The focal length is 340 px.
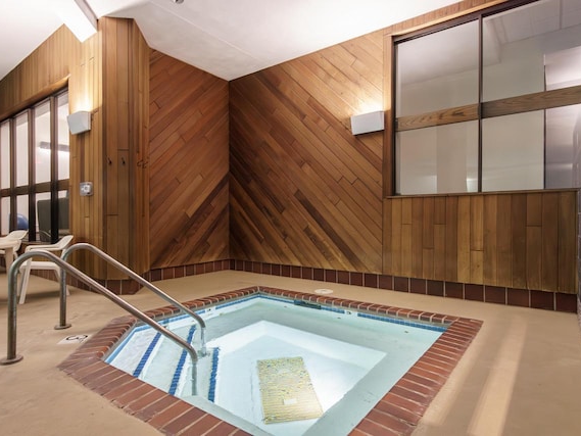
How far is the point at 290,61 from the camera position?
465cm

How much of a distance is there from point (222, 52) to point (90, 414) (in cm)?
423

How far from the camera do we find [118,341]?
2261mm

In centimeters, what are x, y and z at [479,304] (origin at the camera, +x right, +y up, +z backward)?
(176, -81, -323)

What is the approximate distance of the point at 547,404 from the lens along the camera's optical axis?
1.52 m

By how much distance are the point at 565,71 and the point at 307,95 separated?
3.22 m

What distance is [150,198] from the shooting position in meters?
4.33

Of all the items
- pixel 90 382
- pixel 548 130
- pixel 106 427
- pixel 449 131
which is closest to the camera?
pixel 106 427

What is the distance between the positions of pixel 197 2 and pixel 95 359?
331 centimetres

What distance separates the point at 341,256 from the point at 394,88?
80.7 inches

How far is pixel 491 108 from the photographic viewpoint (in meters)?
3.38

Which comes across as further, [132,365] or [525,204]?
[525,204]

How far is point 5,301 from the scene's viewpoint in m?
3.31

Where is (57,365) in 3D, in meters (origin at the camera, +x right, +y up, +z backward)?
(-1.28, -0.81, -1.85)

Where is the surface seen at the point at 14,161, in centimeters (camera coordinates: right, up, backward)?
(-474, 97, -579)

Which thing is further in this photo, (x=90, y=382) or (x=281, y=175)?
(x=281, y=175)

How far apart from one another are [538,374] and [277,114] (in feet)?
13.1

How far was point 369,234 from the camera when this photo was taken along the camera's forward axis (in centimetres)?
402

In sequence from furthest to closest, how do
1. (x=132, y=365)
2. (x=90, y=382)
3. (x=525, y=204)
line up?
1. (x=525, y=204)
2. (x=132, y=365)
3. (x=90, y=382)

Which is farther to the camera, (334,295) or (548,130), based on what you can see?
(548,130)

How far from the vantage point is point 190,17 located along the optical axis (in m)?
3.65

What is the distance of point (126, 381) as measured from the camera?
167 centimetres

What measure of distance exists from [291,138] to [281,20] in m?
1.40
